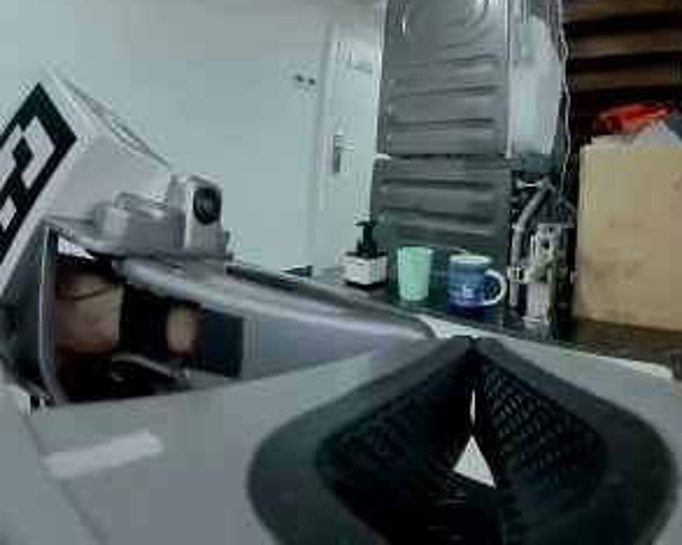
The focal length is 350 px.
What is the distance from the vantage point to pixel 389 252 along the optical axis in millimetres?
1125

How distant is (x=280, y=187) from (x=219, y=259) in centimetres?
244.4

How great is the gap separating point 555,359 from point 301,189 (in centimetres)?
265.4

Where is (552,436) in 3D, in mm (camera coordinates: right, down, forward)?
(45, 42, 73)

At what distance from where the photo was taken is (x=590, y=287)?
49.6 cm

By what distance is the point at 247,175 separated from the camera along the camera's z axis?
2386 mm

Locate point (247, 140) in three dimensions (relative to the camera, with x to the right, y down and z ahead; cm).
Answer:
(-64.8, -82.1, 232.3)

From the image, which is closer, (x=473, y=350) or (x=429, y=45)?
(x=473, y=350)

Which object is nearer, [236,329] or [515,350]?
[515,350]

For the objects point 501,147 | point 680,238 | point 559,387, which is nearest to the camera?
point 559,387

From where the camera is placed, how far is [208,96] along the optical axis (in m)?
2.09

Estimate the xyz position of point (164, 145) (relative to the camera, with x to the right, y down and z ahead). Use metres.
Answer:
(-1.069, -0.663, 2.040)

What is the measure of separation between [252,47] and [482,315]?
2.35 m

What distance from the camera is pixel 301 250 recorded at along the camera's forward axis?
275.6cm

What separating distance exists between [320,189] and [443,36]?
1.93 m

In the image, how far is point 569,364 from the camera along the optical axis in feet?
0.28

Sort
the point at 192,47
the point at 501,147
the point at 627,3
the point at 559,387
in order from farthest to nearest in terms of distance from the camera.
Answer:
the point at 192,47
the point at 627,3
the point at 501,147
the point at 559,387

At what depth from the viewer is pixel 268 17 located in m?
2.12

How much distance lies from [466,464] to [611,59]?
91.27 inches

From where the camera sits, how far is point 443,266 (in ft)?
3.20

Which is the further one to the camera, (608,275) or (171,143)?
(171,143)

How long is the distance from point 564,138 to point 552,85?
7.69 inches

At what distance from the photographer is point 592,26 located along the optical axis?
1.29 metres
